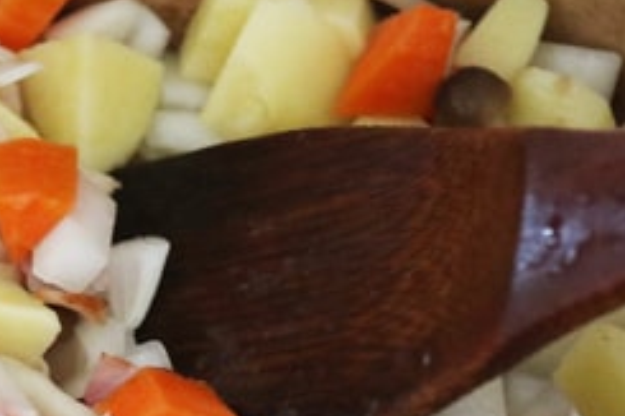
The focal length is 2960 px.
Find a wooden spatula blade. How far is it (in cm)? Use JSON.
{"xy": [327, 282], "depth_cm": 41.8}
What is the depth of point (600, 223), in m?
0.38
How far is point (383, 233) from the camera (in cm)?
41.4
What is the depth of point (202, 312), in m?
0.43
